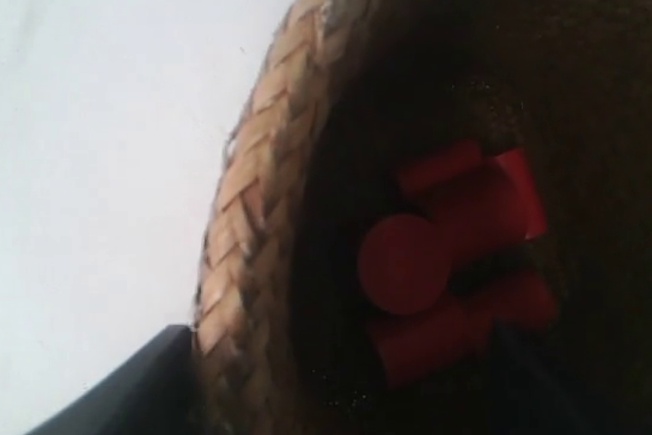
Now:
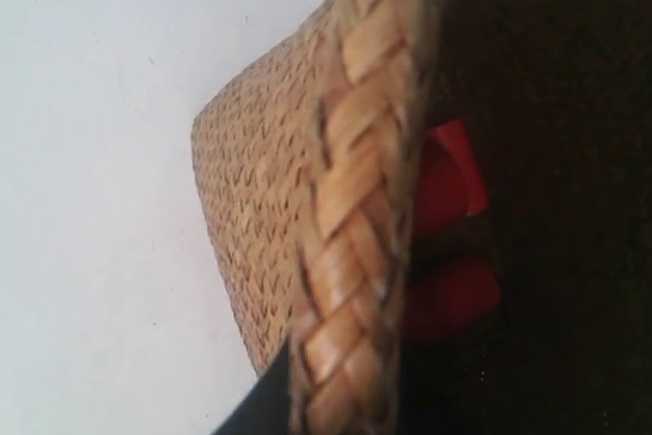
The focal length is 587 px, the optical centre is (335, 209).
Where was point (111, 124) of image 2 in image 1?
[209, 98]
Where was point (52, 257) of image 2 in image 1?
[151, 211]
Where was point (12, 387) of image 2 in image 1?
[111, 321]
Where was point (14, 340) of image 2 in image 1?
[116, 281]
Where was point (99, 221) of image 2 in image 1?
[193, 183]
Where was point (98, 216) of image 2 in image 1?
[193, 179]
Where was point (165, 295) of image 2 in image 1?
hidden
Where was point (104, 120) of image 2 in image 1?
[203, 94]
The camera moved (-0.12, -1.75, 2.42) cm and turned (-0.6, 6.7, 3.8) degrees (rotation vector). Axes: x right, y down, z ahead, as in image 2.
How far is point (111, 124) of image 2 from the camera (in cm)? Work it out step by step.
In image 1: (209, 98)
Lens distortion: small
Corrected for the turn = (209, 98) rotated by (0.6, -6.7, -3.8) degrees = (127, 99)
Shift in y = 99 − 124 = -25 px
Pixels from centre = 99 − 209 = -110 px
Depth = (focal length × move down − pixels from centre × move ahead) ÷ shift = (587 × (-1.75) − (-110) × 2.42) ÷ (-25) = (-1027.25 − (-266.2)) ÷ (-25) = -761.05 ÷ (-25) = 30.4 cm
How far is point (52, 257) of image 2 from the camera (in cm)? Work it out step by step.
In image 1: (151, 211)
Lens distortion: small
Corrected for the turn = (151, 211) rotated by (0.6, -6.7, -3.8) degrees = (73, 220)
Shift in y = 220 − 257 = -37 px
Pixels from centre = 220 − 209 = 11 px
Depth = (focal length × move down − pixels from centre × move ahead) ÷ shift = (587 × (-1.75) − 11 × 2.42) ÷ (-37) = (-1027.25 − 26.62) ÷ (-37) = -1053.87 ÷ (-37) = 28.5 cm
